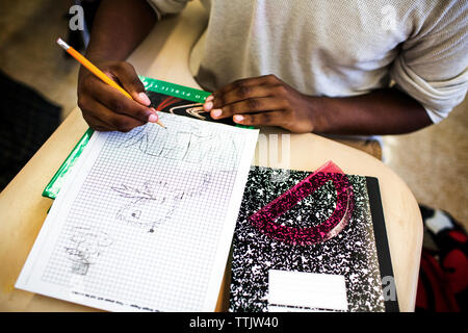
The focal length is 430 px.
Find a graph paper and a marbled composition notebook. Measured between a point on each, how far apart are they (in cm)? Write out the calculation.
Graph paper: pixel (145, 218), depth ≈ 49.6 cm
Marbled composition notebook: pixel (311, 244), depth ≈ 50.7 cm
Gap across the image ≈ 19.8 cm
Depth gap = 50.7 − 49.6 = 1.1 cm
Total distance = √(gap across the image² + depth gap²) = √(19.8² + 1.1²) = 19.8 cm
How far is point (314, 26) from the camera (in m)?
0.612
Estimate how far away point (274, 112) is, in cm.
59.4
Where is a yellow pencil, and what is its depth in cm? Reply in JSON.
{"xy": [95, 70], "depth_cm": 52.9}
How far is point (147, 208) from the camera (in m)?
0.502
